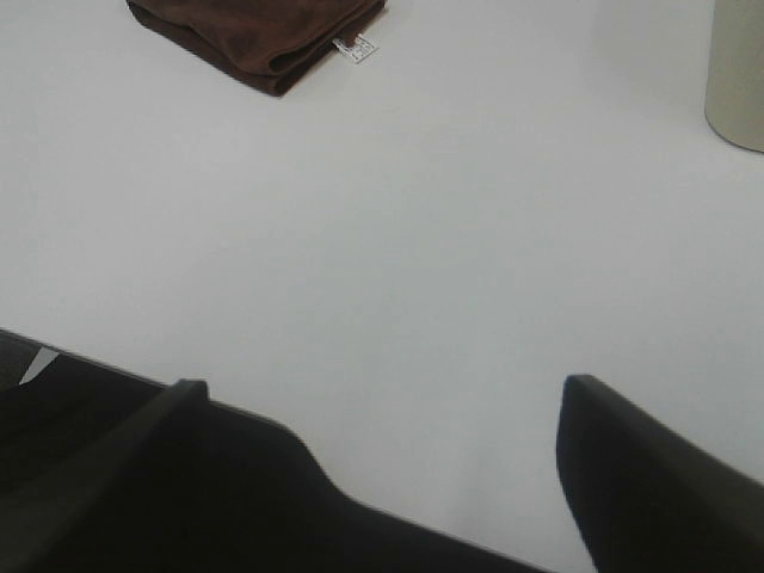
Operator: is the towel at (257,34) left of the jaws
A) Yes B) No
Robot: A)
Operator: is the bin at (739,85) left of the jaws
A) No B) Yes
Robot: A)
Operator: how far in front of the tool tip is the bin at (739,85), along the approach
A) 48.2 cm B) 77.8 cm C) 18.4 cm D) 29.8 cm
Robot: D)
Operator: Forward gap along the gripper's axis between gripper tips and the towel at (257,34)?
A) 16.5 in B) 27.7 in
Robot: A)
